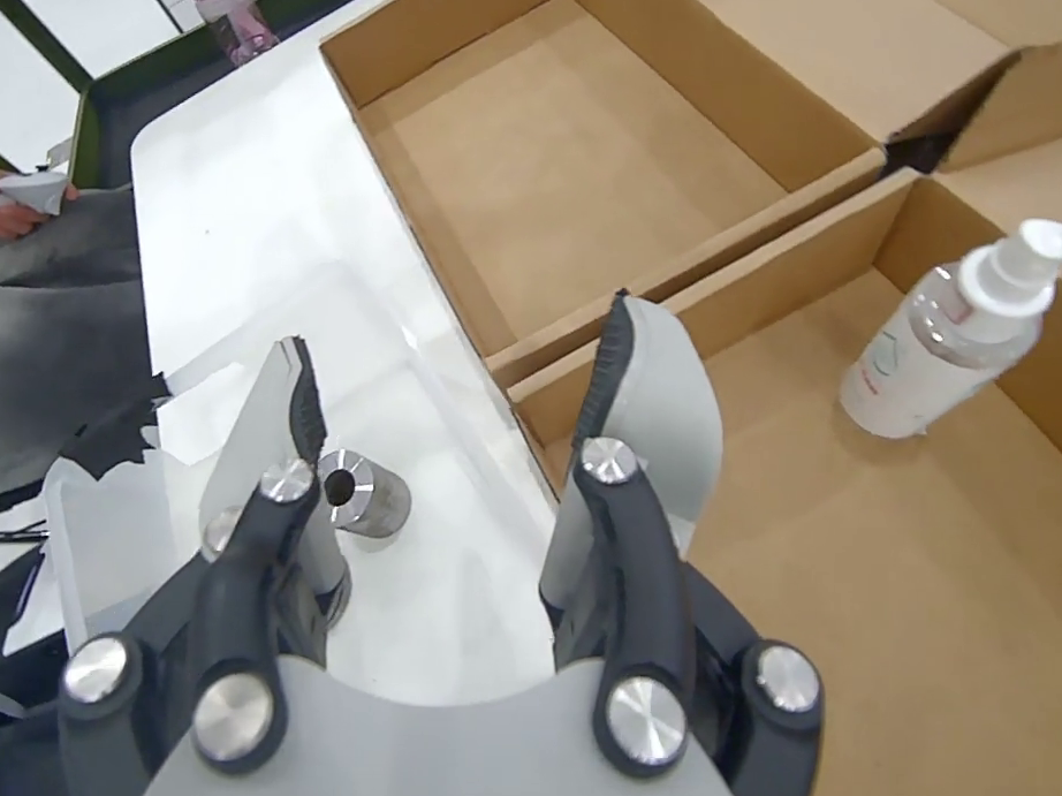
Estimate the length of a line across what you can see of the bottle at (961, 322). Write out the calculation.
Actual span ≈ 4.1 cm
Opposite edges: (921, 277), (1005, 371)
Span in the image = √((1005 - 921)² + (371 - 277)²) = 126 px
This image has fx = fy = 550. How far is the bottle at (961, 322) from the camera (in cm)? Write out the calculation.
Distance = focal length × actual span / span in the image = 550 × 4.1 / 126 = 17.9 cm
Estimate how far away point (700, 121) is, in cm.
35.5
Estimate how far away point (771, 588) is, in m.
0.24
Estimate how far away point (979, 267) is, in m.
0.16
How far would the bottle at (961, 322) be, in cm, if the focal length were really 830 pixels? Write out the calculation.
Distance = focal length × actual span / span in the image = 830 × 4.1 / 126 = 27.0 cm
